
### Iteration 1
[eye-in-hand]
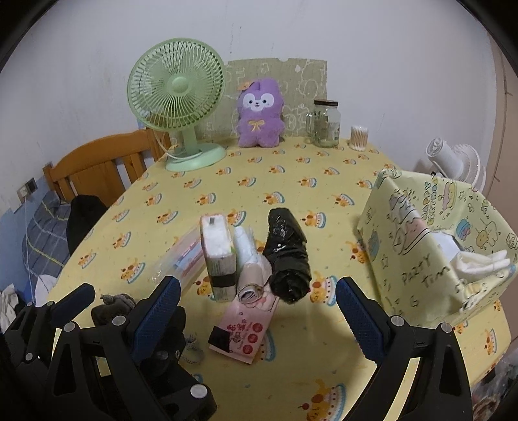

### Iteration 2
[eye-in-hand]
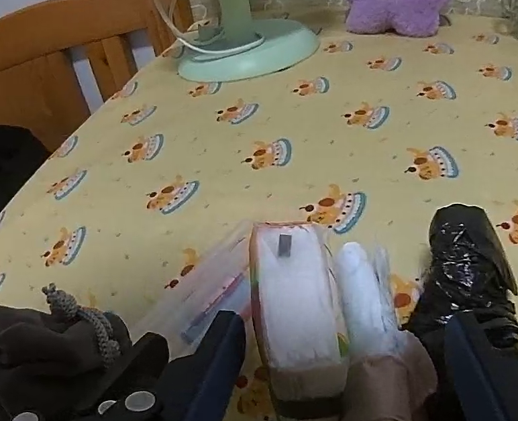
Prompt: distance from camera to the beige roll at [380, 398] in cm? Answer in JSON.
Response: {"value_cm": 11.9}

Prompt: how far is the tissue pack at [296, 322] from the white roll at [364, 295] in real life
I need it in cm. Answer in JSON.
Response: {"value_cm": 4.8}

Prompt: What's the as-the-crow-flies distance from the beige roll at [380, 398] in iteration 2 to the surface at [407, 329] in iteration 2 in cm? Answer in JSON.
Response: {"value_cm": 4.0}

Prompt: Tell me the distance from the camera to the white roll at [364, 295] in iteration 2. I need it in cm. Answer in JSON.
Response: {"value_cm": 14.6}

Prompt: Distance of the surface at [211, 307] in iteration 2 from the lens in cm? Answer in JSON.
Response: {"value_cm": 17.9}

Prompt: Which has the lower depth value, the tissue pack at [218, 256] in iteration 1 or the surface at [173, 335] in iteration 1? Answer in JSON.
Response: {"value": "surface at [173, 335] in iteration 1"}

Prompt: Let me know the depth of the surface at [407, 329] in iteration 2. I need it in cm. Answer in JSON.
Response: {"value_cm": 15.1}

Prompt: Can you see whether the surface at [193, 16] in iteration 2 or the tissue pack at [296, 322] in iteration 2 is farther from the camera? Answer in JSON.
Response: {"value": "surface at [193, 16] in iteration 2"}

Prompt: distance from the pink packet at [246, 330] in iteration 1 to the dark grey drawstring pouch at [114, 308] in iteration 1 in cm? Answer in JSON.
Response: {"value_cm": 12.2}

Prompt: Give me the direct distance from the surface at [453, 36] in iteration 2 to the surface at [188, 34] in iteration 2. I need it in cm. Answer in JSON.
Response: {"value_cm": 40.1}

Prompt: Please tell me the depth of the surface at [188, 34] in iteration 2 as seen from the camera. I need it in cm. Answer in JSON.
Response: {"value_cm": 61.7}

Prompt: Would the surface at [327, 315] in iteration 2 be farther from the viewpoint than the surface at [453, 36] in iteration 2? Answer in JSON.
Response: {"value": false}

